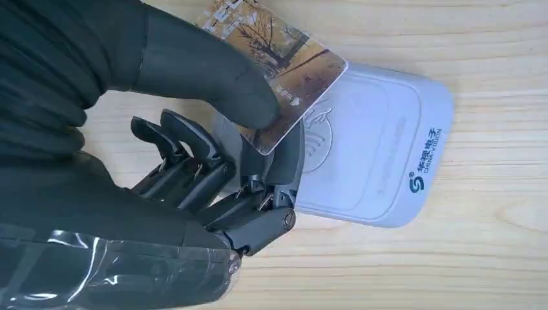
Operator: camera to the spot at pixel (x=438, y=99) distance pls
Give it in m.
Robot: 0.167 m
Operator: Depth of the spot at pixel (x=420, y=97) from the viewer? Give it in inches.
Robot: 6.6 in
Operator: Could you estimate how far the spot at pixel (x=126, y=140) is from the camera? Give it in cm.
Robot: 20.0 cm
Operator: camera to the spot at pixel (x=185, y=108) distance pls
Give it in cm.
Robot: 19.1 cm
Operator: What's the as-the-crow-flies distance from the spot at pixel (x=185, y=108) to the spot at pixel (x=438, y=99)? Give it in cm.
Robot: 16.1 cm
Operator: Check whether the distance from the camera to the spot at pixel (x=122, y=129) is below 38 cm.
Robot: Yes
